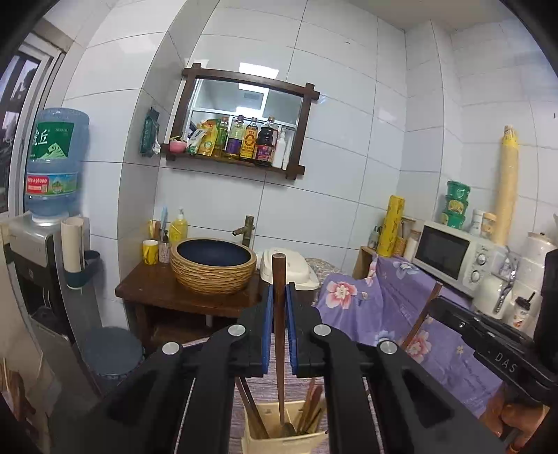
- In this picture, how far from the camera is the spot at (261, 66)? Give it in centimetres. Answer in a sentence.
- The camera sees the spot at (261, 66) at a depth of 93.6 cm.
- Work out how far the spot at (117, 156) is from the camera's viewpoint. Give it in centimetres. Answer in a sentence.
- In this image, the depth of the spot at (117, 156) is roughly 58.5 cm.
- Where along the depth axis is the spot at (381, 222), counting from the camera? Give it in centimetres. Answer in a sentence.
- The spot at (381, 222) appears at a camera distance of 132.6 cm.
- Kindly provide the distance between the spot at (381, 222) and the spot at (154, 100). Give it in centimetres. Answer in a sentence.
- Going straight from the spot at (381, 222) to the spot at (154, 100) covers 148.0 cm.
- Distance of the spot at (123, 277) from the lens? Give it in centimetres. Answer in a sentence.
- In this image, the depth of the spot at (123, 277) is roughly 72.8 cm.
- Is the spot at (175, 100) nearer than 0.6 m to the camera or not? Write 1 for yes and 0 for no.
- 0
